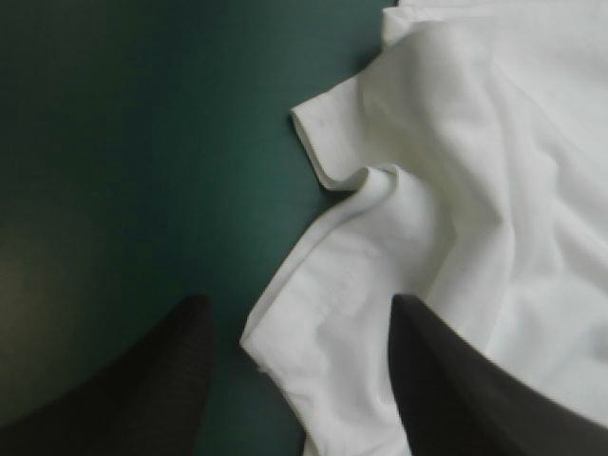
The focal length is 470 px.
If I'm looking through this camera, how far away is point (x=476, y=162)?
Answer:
approx. 182 mm
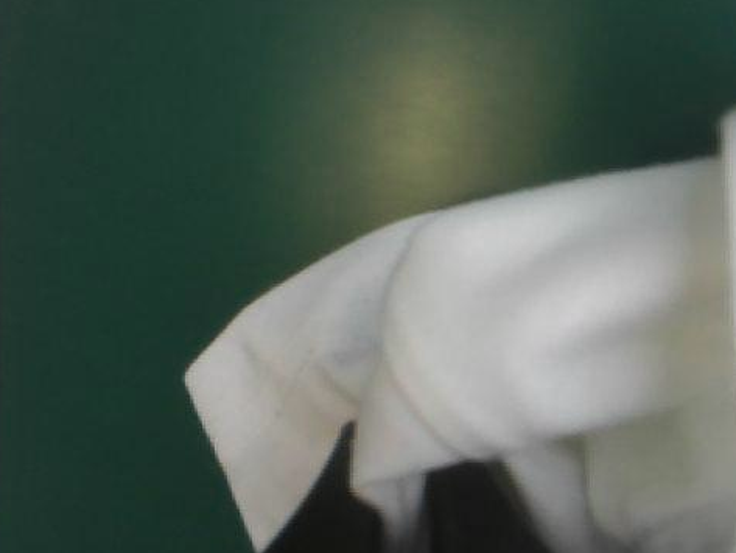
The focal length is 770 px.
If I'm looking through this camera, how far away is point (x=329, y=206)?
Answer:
approx. 154 mm
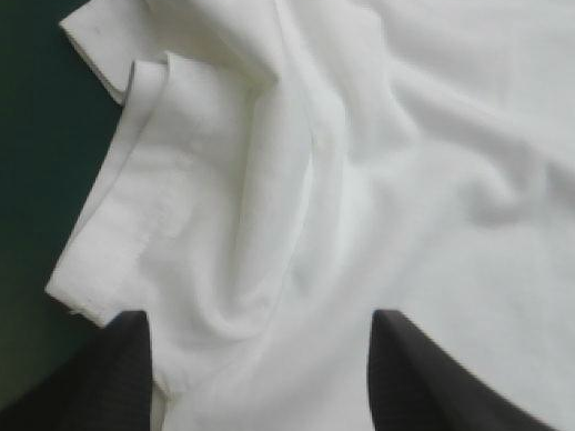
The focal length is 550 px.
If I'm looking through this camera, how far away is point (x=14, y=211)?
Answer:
approx. 207 mm
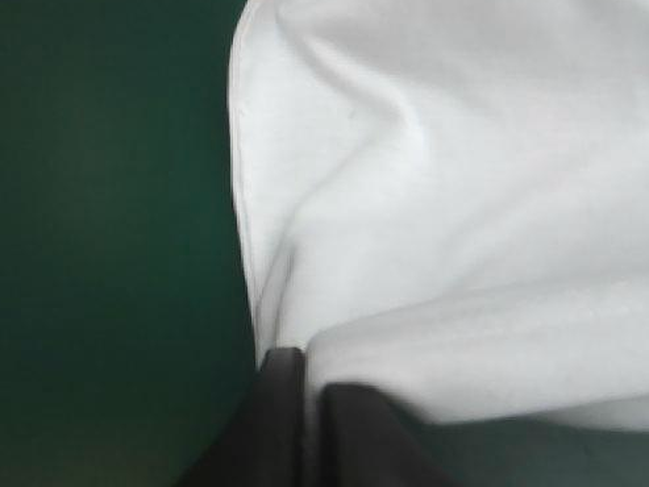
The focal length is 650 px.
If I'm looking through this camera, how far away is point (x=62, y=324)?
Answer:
approx. 246 mm
